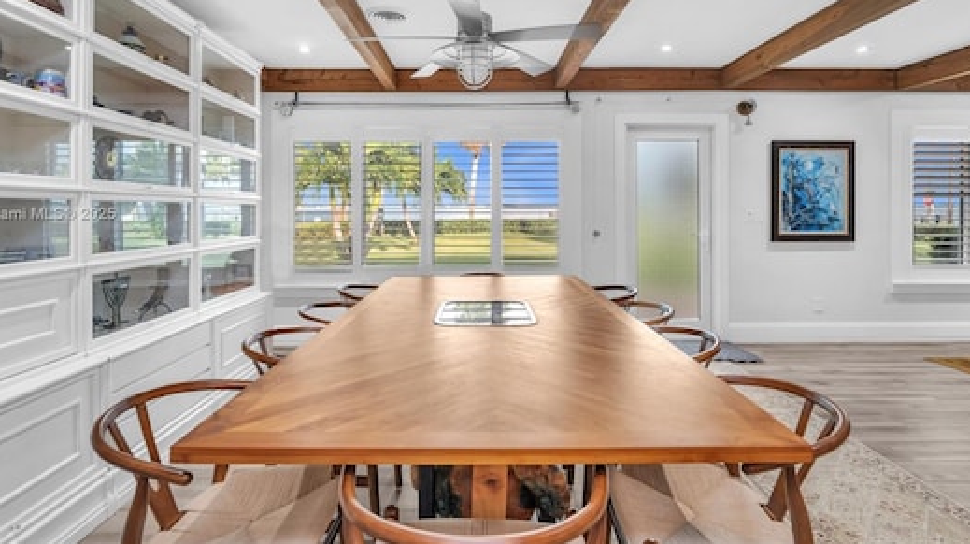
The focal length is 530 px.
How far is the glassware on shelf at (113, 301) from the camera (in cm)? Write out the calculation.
Edges: (117, 274), (109, 329)
Actual size: about 25.8 cm
Size in the image = sqrt((117 - 109)^2 + (329 - 274)^2) = 56 px
Depth = focal length * actual size / size in the image = 530 * 25.8 / 56 = 244.2 cm
